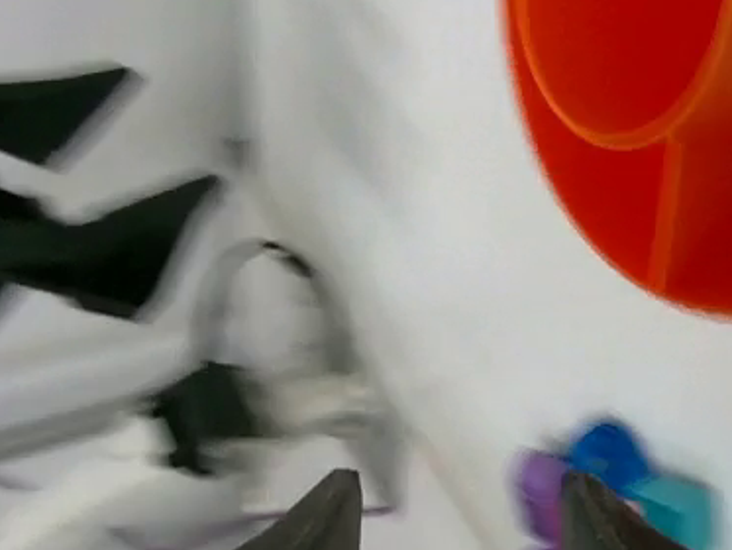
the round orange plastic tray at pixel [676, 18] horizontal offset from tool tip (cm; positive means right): 5.2
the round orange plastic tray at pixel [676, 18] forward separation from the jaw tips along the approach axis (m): 0.102
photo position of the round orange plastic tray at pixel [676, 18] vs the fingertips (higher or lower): higher
